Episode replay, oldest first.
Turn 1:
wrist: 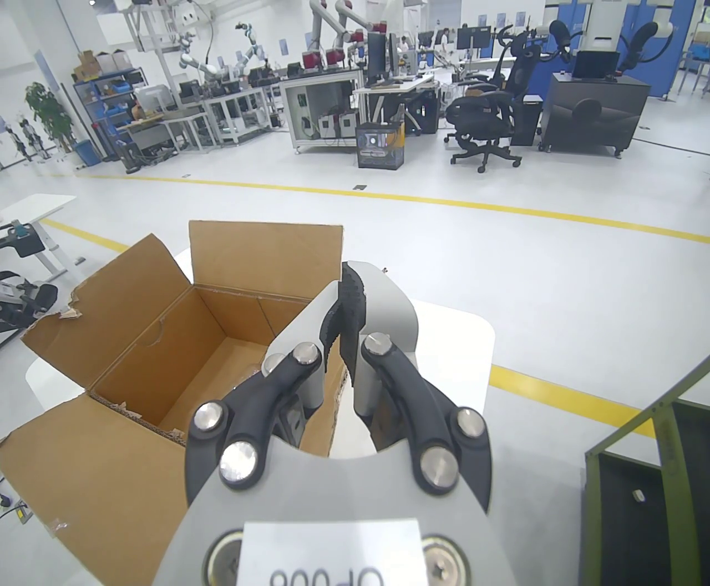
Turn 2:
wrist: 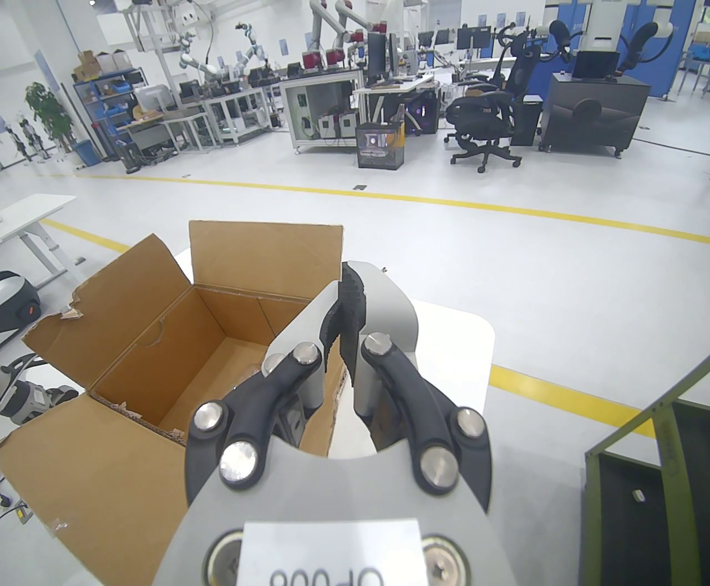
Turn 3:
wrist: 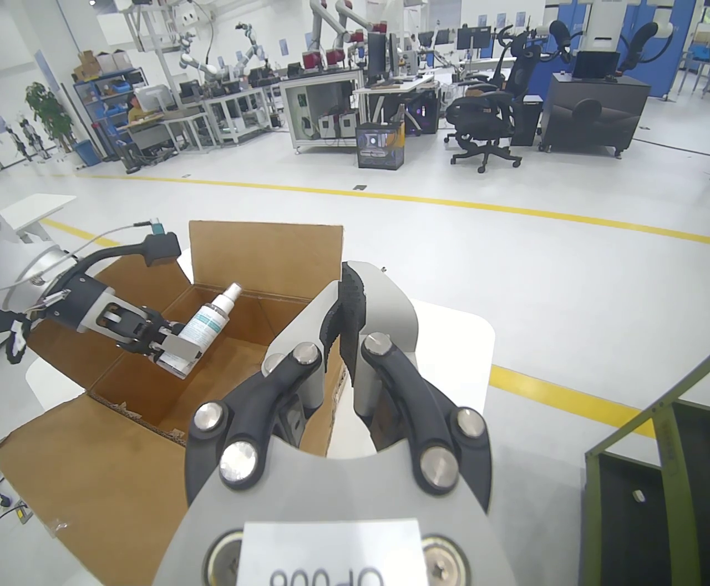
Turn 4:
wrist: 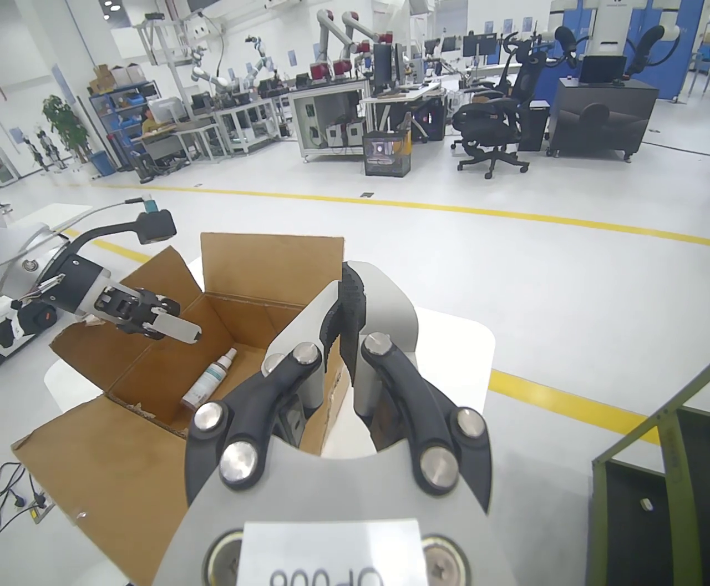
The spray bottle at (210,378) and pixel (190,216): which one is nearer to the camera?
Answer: the spray bottle at (210,378)
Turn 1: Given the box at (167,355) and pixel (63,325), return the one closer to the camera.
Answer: pixel (63,325)
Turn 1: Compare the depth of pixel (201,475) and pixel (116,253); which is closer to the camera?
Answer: pixel (201,475)
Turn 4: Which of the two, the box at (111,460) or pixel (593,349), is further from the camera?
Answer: pixel (593,349)
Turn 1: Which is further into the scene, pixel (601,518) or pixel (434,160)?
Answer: pixel (434,160)
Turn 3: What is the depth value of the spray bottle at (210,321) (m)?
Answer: 0.35m
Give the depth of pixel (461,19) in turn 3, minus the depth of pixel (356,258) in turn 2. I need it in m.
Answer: 2.43m
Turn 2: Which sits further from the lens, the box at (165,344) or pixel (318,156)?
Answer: pixel (318,156)
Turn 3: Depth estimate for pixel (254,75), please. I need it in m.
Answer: 4.32m
